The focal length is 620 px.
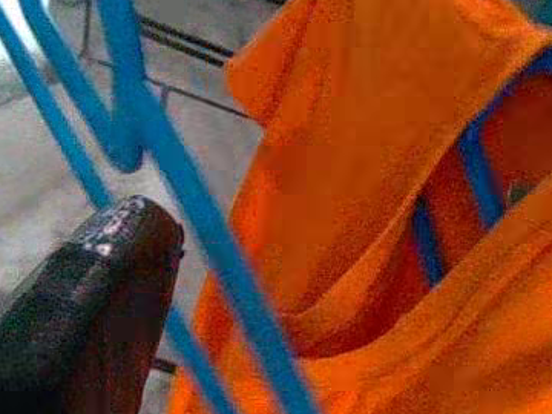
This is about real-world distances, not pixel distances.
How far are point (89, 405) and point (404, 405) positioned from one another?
154mm

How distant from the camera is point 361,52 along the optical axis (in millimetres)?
296

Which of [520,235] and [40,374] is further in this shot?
[520,235]

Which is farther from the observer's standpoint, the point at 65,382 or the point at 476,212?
the point at 476,212

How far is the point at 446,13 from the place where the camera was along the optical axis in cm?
24.0

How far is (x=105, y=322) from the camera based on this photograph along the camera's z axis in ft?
0.235

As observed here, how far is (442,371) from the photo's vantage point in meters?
0.193

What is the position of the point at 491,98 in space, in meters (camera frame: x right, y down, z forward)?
(0.077, -0.039, 0.219)

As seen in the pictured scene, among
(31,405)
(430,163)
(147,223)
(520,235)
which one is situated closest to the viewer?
(31,405)

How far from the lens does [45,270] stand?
0.249ft

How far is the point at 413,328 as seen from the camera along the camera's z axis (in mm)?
198

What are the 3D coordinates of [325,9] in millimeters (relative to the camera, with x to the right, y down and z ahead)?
(26, -100, 325)

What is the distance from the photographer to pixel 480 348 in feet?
0.602

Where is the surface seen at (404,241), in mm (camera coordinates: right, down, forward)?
(52, 14, 250)

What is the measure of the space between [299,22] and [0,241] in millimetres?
762

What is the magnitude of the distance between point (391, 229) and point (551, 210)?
0.080m

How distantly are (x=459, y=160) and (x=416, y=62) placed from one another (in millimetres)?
47

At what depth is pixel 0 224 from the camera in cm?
98.5

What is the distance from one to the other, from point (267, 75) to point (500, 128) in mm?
170

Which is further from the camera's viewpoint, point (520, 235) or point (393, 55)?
point (393, 55)

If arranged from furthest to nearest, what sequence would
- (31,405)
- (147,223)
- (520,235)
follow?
(520,235), (147,223), (31,405)

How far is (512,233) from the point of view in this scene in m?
0.176

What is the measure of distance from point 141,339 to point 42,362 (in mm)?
26
